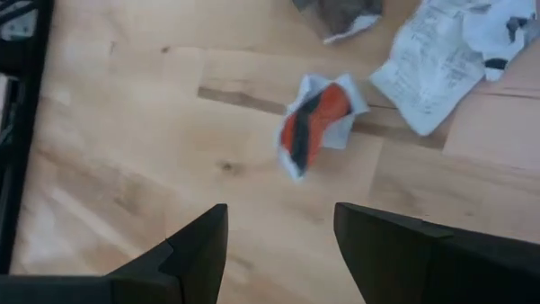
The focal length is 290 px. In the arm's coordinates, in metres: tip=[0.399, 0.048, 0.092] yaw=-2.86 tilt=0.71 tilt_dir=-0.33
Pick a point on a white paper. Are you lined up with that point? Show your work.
White paper: pixel (432, 62)
Where the gripper would land if lowered vertically: (355, 197)
Offset right in the image ≈ 0.043 m
Offset up in the image ≈ 0.077 m
Image right, in the arm's axes = (cos(yaw), sin(yaw)) = (cos(-2.86), sin(-2.86)) = (-0.961, -0.278)
Image up, in the arm's axes = (-sin(yaw), cos(yaw)) = (0.278, -0.961)
Move = offset right * image right + offset up * image up = 0.043 * (-0.961, -0.278) + 0.077 * (0.278, -0.961) = (-0.020, -0.086) m
New position = tip + move = (0.399, 0.048) + (-0.020, -0.086) = (0.379, -0.038) m
Distance to move = sqrt((-0.020)^2 + (-0.086)^2) = 0.088 m
Lined up (within 0.02 m)? 0.088 >= 0.02, so no
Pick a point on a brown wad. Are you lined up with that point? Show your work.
Brown wad: pixel (342, 13)
Where the gripper would land if lowered vertically: (355, 197)
Offset right in the image ≈ -0.005 m
Offset up in the image ≈ 0.117 m
Image right, in the arm's axes = (cos(yaw), sin(yaw)) = (cos(-2.86), sin(-2.86)) = (-0.961, -0.278)
Image up, in the arm's axes = (-sin(yaw), cos(yaw)) = (0.278, -0.961)
Move = offset right * image right + offset up * image up = -0.005 * (-0.961, -0.278) + 0.117 * (0.278, -0.961) = (0.037, -0.111) m
New position = tip + move = (0.399, 0.048) + (0.037, -0.111) = (0.436, -0.063) m
Distance to move = sqrt(0.037^2 + (-0.111)^2) = 0.117 m
Lined up (within 0.02 m)? 0.117 >= 0.02, so no
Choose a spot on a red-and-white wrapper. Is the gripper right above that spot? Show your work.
Red-and-white wrapper: pixel (314, 121)
Where the gripper would land if lowered vertically: (355, 197)
Offset right in the image ≈ -0.014 m
Offset up in the image ≈ 0.045 m
Image right, in the arm's axes = (cos(yaw), sin(yaw)) = (cos(-2.86), sin(-2.86)) = (-0.961, -0.278)
Image up, in the arm's axes = (-sin(yaw), cos(yaw)) = (0.278, -0.961)
Move = offset right * image right + offset up * image up = -0.014 * (-0.961, -0.278) + 0.045 * (0.278, -0.961) = (0.026, -0.039) m
New position = tip + move = (0.399, 0.048) + (0.026, -0.039) = (0.425, 0.009) m
Distance to move = sqrt(0.026^2 + (-0.039)^2) = 0.047 m
Lined up (within 0.02 m)? 0.047 >= 0.02, so no
